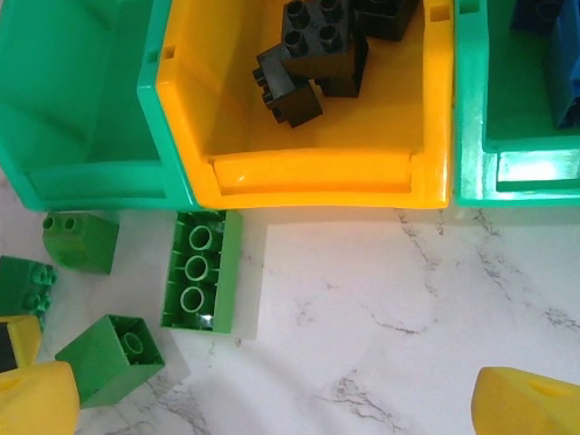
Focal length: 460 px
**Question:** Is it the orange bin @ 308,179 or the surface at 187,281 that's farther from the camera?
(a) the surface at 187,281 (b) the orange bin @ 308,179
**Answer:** (a) the surface at 187,281

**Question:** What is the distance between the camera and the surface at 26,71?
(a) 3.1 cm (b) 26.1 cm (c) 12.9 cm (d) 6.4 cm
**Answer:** (b) 26.1 cm

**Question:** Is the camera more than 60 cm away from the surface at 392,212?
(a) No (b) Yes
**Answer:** (a) No

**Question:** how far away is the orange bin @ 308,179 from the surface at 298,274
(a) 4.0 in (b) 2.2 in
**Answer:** (b) 2.2 in

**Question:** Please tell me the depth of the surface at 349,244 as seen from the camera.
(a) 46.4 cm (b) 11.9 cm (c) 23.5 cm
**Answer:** (c) 23.5 cm

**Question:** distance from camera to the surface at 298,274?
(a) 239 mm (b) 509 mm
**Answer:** (a) 239 mm

